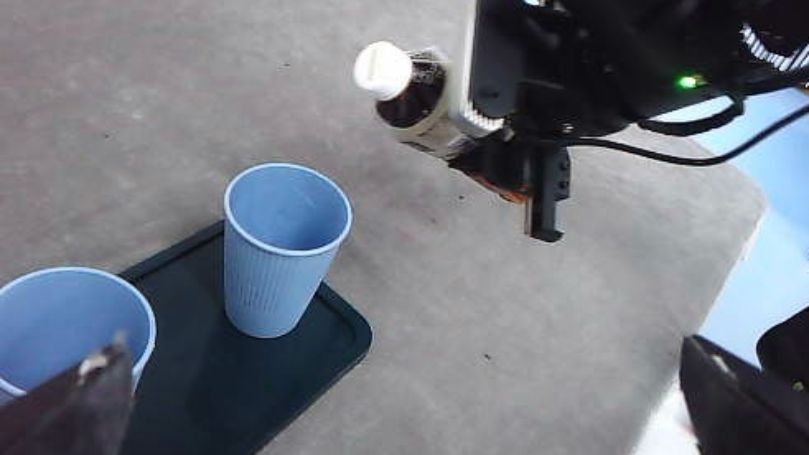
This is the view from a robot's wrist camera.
[request] Verify: TCP axis passes within 3 centimetres of the white cap at (383,73).
[a] No
[b] Yes
[reply] b
[request] find the forward offset of the tray at (221,391) from the fingertips along the gripper's axis
[a] 177 centimetres
[b] 100 centimetres
[c] 56 centimetres
[d] 32 centimetres
[reply] d
[request] What move in the plane normal to the approach direction makes the tool tip face the tray at (221,391) head-on?
[a] 13 centimetres to the left and 24 centimetres down
[b] 13 centimetres to the left and 24 centimetres up
[c] 13 centimetres to the right and 24 centimetres up
[d] 13 centimetres to the right and 24 centimetres down
[reply] a
